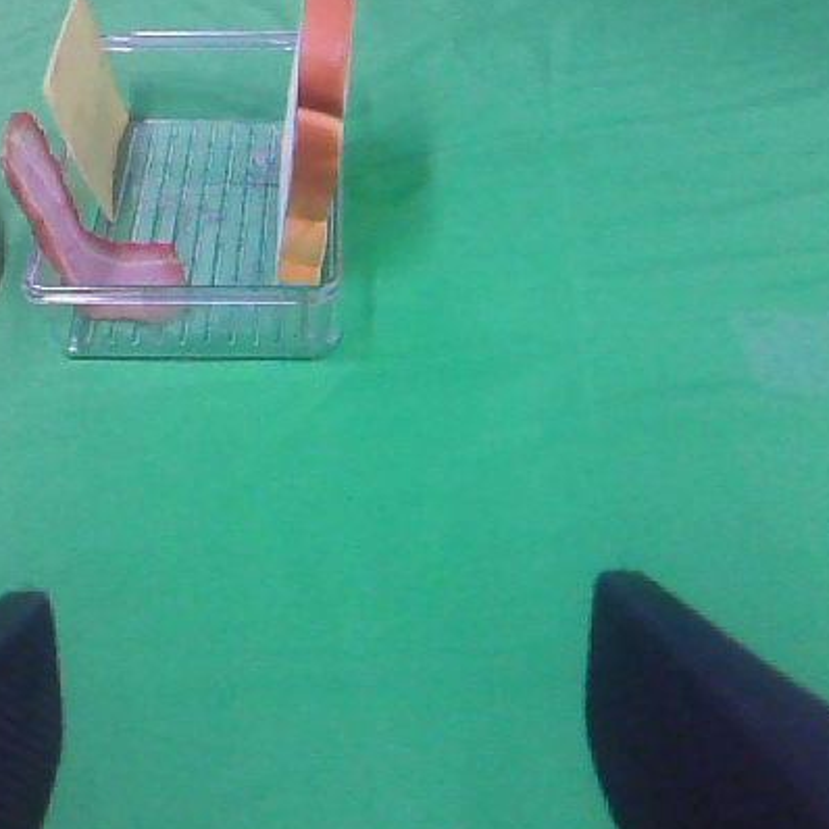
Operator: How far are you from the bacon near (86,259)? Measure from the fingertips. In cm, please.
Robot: 37.4 centimeters.
